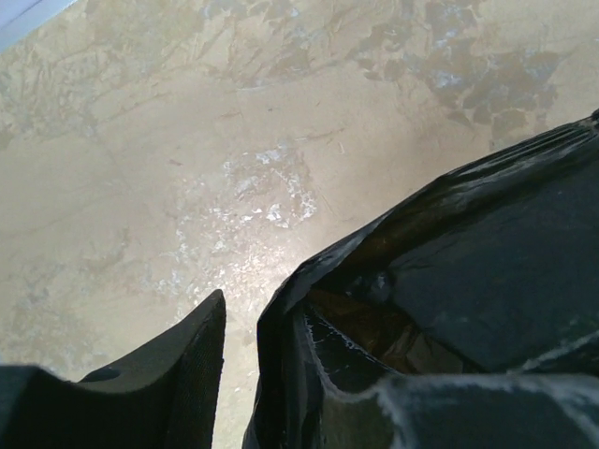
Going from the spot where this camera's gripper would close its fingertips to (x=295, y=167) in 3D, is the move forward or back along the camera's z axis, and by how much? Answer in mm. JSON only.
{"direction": "forward", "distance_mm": 224}

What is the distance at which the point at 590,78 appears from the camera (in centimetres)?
33.9

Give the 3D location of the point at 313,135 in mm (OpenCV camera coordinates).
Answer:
(12, -81, 367)

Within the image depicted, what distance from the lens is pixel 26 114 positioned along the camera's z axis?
0.399 metres

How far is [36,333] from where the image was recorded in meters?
0.413

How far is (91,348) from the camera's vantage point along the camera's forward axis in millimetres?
407

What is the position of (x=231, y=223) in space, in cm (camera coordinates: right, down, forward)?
(-6.5, -0.1, 38.1)

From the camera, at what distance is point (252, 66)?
1.211ft

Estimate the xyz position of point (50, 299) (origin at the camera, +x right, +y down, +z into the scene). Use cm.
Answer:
(-26.4, 8.0, 40.9)

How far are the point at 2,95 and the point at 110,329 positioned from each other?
268 mm

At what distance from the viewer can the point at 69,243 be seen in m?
0.402

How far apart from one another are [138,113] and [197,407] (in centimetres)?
35.7

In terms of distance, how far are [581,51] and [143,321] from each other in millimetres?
461

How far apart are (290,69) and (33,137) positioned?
27.4cm

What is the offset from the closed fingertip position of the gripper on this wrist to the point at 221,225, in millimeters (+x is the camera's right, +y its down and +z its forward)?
(-60, -24, 235)

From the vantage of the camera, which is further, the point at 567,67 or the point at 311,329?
the point at 567,67

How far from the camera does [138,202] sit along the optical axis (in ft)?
1.282

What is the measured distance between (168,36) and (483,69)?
0.286m

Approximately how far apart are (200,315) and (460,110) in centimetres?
31.5

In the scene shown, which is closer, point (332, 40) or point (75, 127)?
point (332, 40)

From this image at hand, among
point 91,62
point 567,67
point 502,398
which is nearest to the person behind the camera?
point 502,398

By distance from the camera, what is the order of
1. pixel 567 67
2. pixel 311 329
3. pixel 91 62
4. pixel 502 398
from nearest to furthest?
pixel 502 398 < pixel 311 329 < pixel 567 67 < pixel 91 62

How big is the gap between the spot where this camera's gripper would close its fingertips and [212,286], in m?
0.253

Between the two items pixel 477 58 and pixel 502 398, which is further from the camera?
pixel 477 58

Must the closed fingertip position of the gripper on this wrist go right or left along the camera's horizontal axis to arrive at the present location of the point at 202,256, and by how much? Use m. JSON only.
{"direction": "left", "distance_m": 0.079}

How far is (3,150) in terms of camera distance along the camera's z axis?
1.327 ft

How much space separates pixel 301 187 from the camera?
37.2 cm
